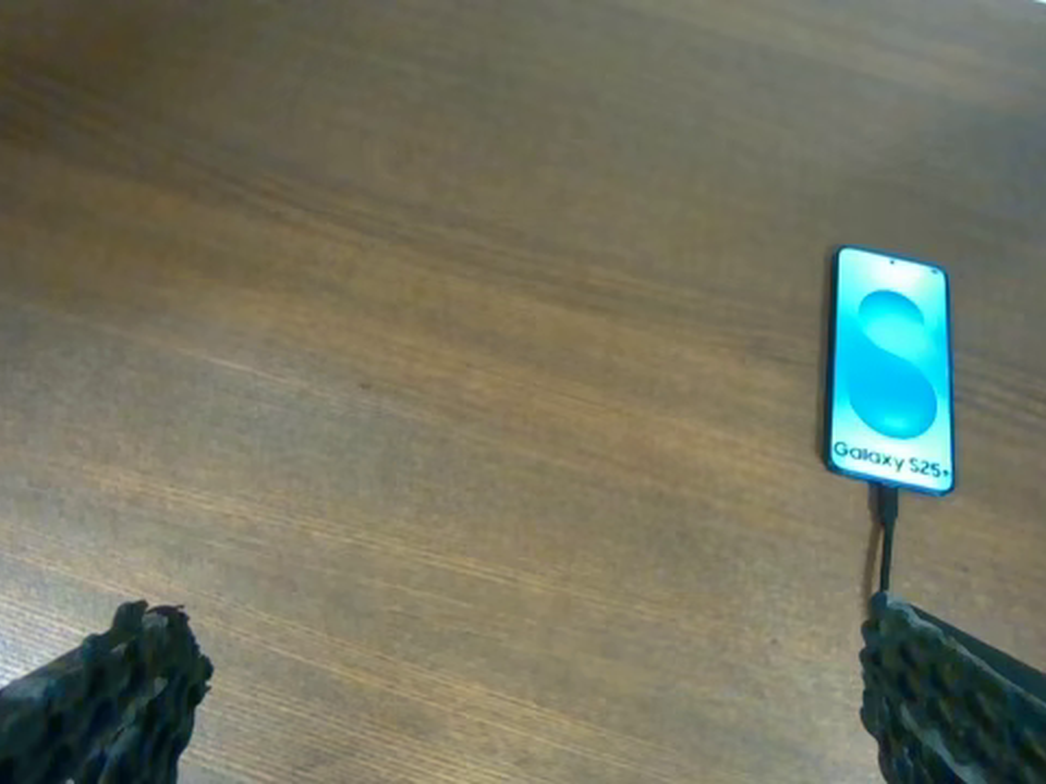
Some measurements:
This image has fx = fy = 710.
is the phone @ [888, 434] thinner than 30 mm across
No.

